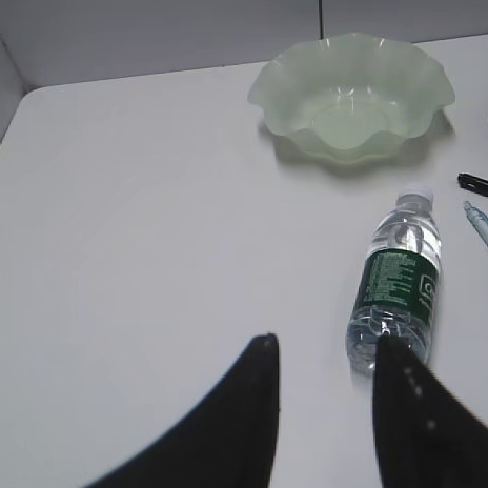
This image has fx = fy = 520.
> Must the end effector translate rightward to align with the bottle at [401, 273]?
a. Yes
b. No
a
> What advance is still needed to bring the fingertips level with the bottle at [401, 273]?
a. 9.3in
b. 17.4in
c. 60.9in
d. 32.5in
a
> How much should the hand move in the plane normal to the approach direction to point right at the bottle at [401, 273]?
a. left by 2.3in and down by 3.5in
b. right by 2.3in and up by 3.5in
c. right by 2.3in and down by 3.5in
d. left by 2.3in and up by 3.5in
c
